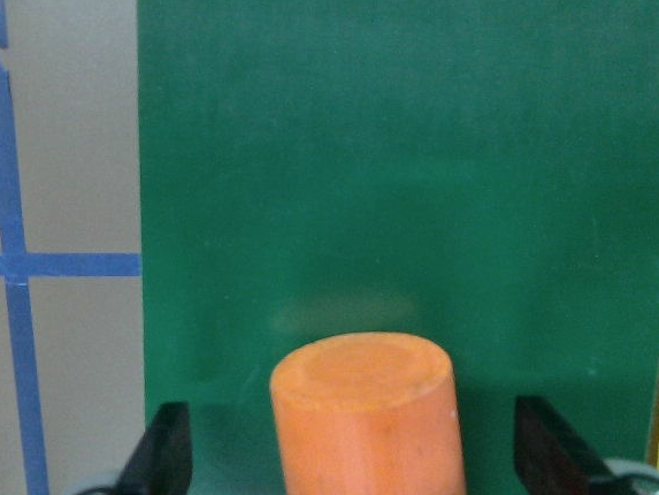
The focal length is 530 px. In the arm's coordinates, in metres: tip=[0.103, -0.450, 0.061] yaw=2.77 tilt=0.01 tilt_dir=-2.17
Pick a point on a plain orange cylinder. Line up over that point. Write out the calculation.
Plain orange cylinder: at (365, 403)
Spot straight below the gripper: (348, 411)
Gap right in the image ≈ 0.001 m
Gap up in the image ≈ 0.020 m
Image right, in the arm's axes = (cos(yaw), sin(yaw)) = (cos(2.77), sin(2.77)) = (-0.932, 0.363)
Image up, in the arm's axes = (-sin(yaw), cos(yaw)) = (-0.363, -0.932)
Move = gap right × image right + gap up × image up = 0.001 × (-0.932, 0.363) + 0.020 × (-0.363, -0.932) = (-0.008, -0.018) m
Goal = tip + move = (0.103, -0.450) + (-0.008, -0.018) = (0.095, -0.468) m
Distance to move = √((-0.008)² + (-0.018)²) = 0.01970 m
Lined up before the move (within 0.02 m)? 0.01970 < 0.02, so yes
